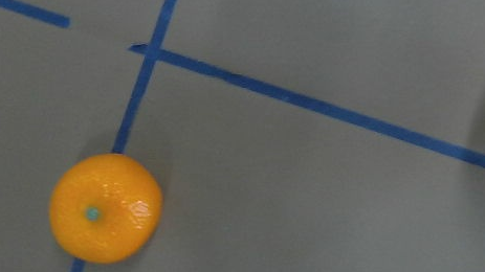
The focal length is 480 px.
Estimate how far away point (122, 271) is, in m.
0.374
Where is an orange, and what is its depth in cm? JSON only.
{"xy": [106, 203], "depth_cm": 34.6}
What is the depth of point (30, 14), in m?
0.391
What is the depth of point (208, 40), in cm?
38.1
